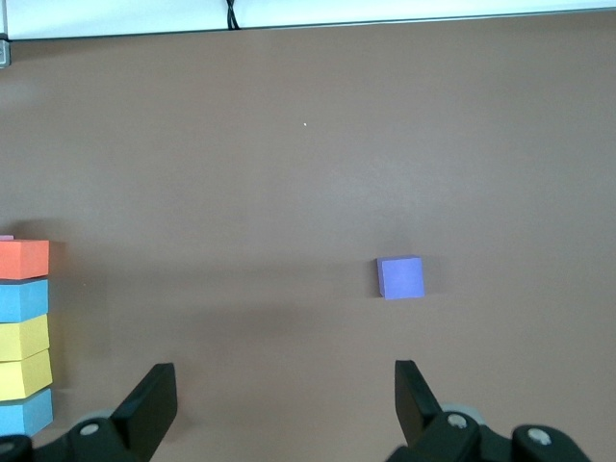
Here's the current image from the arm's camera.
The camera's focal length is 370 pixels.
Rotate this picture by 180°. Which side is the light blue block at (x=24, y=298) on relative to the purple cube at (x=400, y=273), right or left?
Right
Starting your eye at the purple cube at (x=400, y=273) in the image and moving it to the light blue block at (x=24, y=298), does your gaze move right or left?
Left
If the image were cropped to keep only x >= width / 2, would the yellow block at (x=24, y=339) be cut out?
Yes
